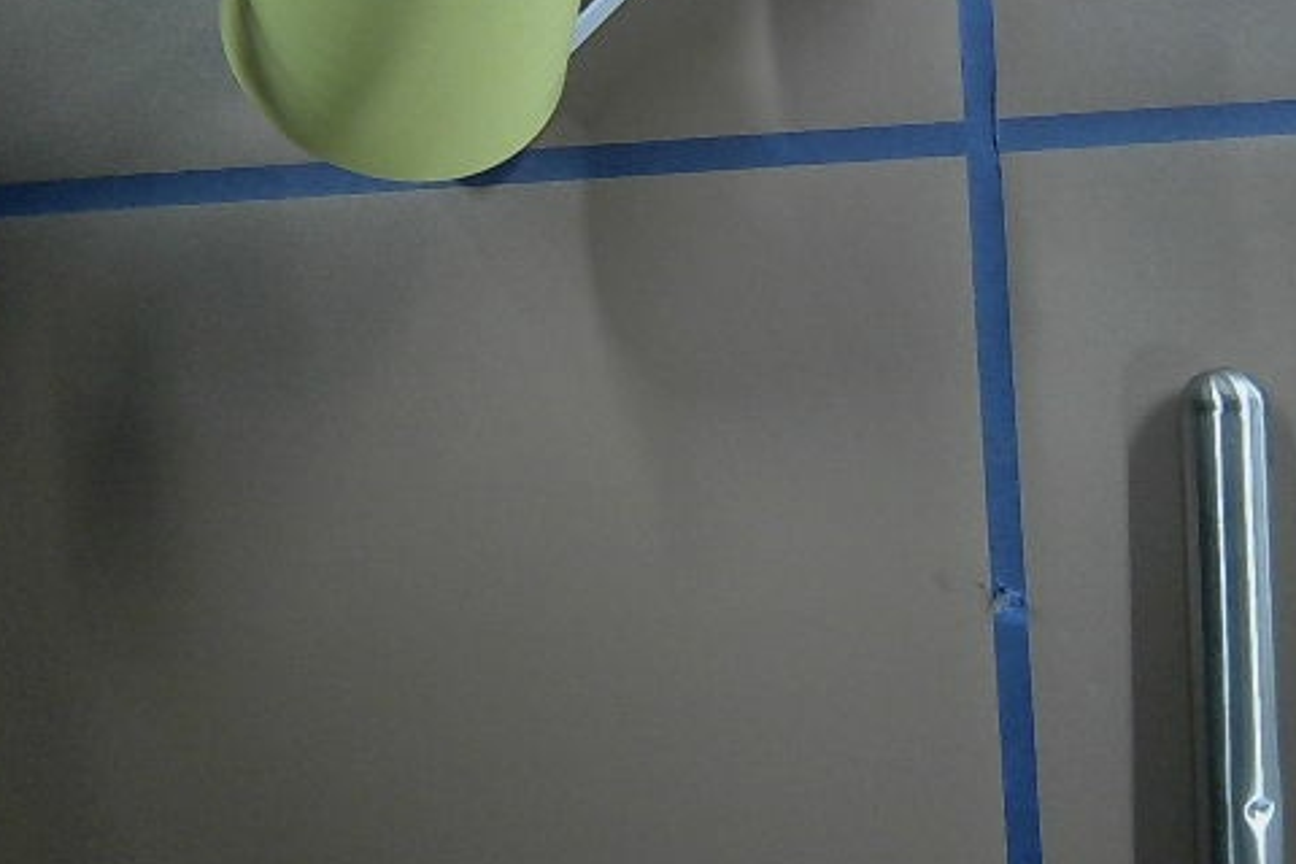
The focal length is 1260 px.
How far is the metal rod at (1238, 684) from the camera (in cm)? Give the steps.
Actual size: about 2.0 cm
Opposite edges: (1200, 686), (1275, 683)
Size in the image = sqrt((1275 - 1200)^2 + (686 - 683)^2) = 75 px
Distance = focal length * actual size / size in the image = 1260 * 2.0 / 75 = 33.6 cm
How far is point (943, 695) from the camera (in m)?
0.361
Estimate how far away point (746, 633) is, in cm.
36.3
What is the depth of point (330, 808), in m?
0.367
